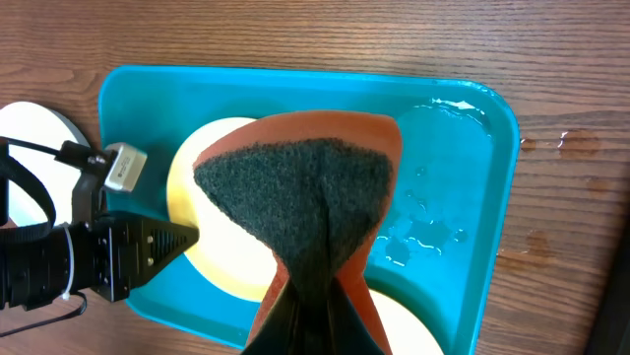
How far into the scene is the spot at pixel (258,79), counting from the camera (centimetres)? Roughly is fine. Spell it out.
Twenty-nine centimetres

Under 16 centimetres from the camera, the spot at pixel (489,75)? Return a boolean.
False

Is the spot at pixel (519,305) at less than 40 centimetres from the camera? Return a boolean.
True

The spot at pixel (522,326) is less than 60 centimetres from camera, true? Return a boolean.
True

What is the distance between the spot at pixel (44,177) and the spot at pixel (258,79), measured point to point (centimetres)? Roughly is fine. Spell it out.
Thirty-four centimetres

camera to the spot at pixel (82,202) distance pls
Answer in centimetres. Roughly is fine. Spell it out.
Twenty-seven centimetres

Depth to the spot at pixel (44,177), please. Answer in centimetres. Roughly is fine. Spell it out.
Forty-two centimetres

